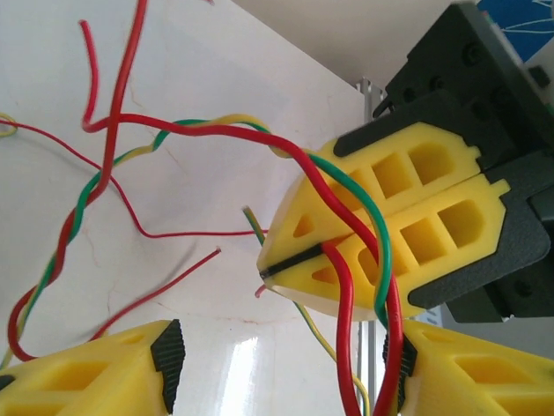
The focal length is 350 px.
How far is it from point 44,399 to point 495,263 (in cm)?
10.1

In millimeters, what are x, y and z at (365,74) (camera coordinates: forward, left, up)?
(611, -158, 236)

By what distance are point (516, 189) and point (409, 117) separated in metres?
0.033

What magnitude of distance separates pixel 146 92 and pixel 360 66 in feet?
1.324

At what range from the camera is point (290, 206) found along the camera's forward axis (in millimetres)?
93

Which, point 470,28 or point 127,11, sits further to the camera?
point 127,11

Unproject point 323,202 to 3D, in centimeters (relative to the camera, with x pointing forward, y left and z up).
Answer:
(9.2, -1.2, 0.1)

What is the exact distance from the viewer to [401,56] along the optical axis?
1.898 feet

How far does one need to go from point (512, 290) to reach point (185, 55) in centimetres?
38.6

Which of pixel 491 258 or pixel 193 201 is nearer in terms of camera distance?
pixel 491 258

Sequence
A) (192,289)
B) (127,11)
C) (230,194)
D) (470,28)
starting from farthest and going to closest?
(127,11)
(230,194)
(192,289)
(470,28)

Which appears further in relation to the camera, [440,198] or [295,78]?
[295,78]

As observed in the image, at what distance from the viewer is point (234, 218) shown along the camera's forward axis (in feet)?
1.071

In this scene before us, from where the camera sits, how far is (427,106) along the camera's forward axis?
0.315 ft

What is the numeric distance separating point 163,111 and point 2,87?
125 millimetres

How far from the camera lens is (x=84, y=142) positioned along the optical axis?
281mm

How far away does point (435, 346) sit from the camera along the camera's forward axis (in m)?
0.073

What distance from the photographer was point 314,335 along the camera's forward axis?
1.000ft

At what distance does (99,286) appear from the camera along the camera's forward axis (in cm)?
24.0

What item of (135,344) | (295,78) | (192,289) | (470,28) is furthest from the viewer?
(295,78)

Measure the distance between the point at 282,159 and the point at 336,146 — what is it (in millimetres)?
308

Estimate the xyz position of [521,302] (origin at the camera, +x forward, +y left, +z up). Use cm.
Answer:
(11.8, -8.5, -3.3)

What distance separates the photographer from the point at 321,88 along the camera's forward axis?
1.692 ft
